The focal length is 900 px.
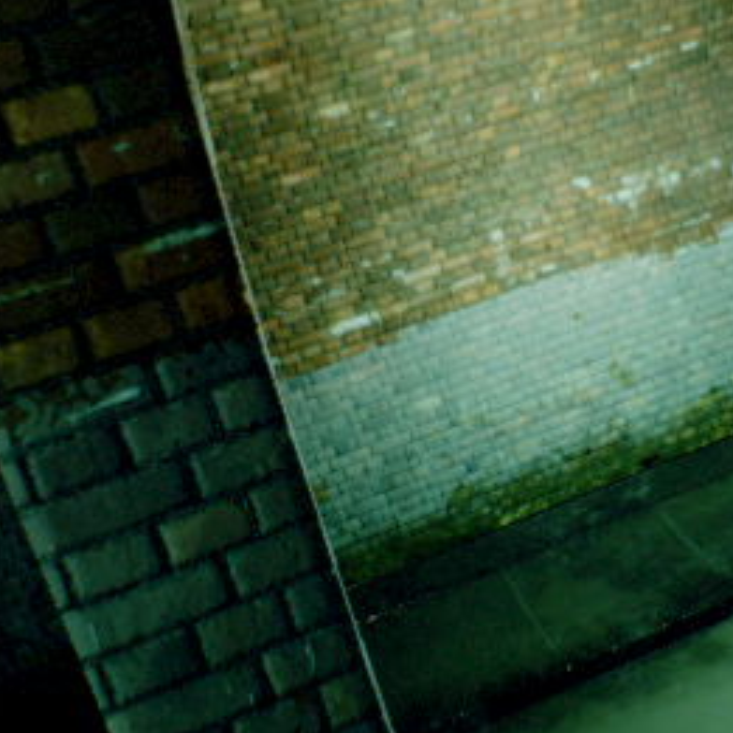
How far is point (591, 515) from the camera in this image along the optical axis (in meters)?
6.66

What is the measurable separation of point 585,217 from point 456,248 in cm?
105

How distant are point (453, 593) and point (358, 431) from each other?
4.45 feet

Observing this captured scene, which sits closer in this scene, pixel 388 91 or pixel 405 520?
pixel 388 91

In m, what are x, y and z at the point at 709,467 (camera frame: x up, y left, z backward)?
(-0.79, -2.68, -6.74)

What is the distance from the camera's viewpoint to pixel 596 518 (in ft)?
21.9

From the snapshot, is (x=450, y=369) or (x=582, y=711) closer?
(x=582, y=711)

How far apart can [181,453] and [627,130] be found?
596 cm

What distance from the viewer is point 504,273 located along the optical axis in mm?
6715

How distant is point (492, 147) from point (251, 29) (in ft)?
6.28

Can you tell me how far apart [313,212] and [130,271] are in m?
5.00

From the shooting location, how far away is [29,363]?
1.57m

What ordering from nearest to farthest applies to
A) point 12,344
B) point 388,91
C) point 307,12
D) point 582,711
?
1. point 12,344
2. point 582,711
3. point 307,12
4. point 388,91

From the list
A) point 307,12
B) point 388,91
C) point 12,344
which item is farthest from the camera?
point 388,91

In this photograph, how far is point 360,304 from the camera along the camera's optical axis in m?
6.62

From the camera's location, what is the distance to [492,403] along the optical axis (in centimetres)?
672

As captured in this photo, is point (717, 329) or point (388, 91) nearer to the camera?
point (388, 91)

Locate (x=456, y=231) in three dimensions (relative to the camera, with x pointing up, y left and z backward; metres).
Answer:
(1.01, -0.69, -6.65)

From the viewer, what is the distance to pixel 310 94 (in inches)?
241

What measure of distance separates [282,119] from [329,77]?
16.9 inches

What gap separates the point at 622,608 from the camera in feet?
18.8

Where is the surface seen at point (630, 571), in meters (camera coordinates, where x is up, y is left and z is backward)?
(-1.43, -1.85, -6.10)

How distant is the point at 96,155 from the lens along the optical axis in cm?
156
